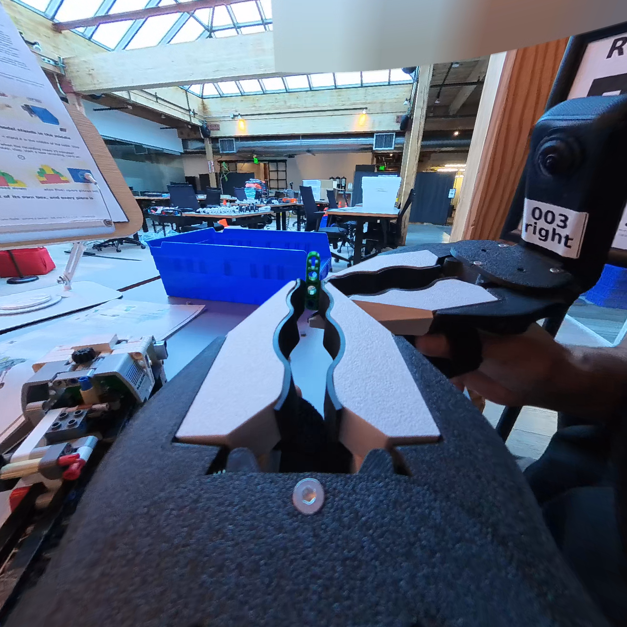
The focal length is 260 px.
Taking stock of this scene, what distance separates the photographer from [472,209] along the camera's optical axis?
25.81 inches

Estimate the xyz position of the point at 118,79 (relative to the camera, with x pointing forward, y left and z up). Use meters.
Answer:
(4.945, 3.662, 4.405)

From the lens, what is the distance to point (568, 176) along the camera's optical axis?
13.8cm

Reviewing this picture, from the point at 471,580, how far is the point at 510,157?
79.7cm

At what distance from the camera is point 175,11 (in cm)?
415.4

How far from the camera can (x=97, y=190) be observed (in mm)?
431

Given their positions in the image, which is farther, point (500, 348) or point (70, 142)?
point (70, 142)

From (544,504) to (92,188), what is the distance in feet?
2.33

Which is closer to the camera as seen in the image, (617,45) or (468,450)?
(468,450)

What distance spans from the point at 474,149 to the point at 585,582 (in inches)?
32.77

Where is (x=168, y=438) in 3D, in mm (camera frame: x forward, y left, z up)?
(63, 35, -30)

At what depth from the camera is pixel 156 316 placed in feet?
1.32

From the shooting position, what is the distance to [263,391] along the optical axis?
0.247 ft

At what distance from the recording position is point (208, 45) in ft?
14.62

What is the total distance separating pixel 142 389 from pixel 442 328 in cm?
21.7

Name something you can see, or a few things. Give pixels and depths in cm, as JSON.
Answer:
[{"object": "blue bin", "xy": [237, 264], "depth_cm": 42.9}, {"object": "partly built white truck model", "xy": [91, 380], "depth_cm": 18.1}, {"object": "small green beam", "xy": [313, 271], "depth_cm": 13.4}]

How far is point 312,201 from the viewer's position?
336.5 cm

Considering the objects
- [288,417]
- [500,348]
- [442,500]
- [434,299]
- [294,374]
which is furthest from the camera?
[294,374]
